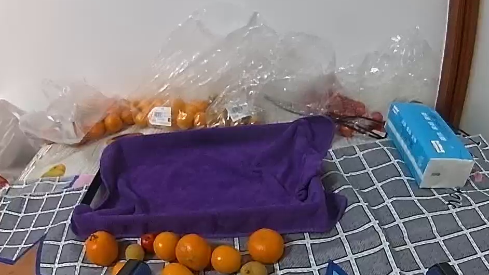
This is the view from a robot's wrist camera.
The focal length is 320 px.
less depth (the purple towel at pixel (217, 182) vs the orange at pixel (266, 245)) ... the orange
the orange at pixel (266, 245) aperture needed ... 4 cm
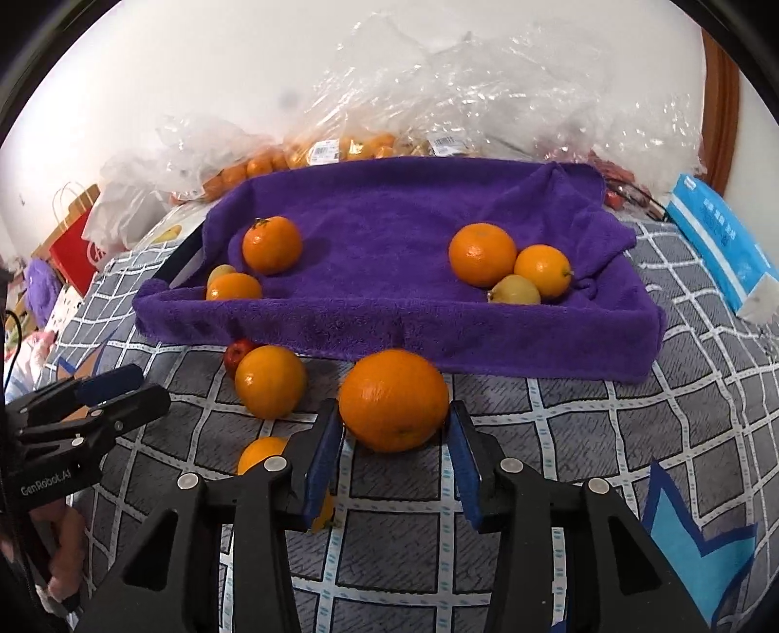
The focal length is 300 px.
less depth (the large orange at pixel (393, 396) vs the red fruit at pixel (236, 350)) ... the large orange
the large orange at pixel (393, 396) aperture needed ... 4 cm
